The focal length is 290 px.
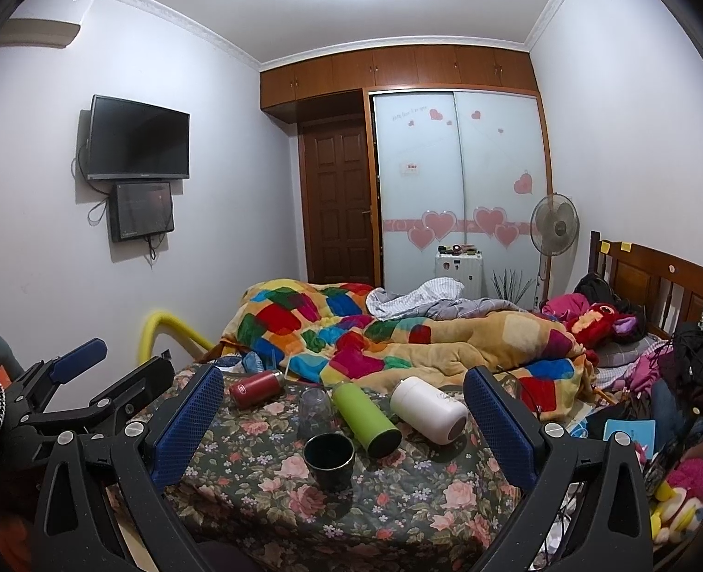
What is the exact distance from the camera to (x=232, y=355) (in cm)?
99.0

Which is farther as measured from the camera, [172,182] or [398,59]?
[398,59]

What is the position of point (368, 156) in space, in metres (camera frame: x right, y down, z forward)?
(0.147, -1.048, 2.158)

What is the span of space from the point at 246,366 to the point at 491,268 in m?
1.992

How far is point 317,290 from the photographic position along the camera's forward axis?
1.384 metres

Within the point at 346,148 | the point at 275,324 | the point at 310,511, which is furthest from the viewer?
the point at 346,148

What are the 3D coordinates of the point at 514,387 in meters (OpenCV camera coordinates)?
(0.407, 0.250, 0.596)

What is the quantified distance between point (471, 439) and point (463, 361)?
0.374 m

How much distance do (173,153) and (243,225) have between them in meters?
0.933

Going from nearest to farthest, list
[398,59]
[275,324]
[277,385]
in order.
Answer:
[277,385] → [275,324] → [398,59]

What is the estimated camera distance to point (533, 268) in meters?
2.032

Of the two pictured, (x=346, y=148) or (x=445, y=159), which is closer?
(x=445, y=159)

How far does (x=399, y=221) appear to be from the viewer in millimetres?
2276

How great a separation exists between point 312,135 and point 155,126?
1.989m

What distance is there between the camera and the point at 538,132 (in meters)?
1.744

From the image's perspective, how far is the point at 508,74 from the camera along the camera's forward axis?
1.640 metres

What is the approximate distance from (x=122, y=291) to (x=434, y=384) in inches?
56.10

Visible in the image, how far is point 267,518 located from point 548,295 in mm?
2509

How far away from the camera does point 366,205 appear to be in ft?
9.414

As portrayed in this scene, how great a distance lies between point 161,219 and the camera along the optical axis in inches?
49.37

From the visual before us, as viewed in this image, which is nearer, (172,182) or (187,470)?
(187,470)

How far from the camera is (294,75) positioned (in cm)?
207.2

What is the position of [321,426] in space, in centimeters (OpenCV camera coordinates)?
(-5.2, 25.2, 46.9)
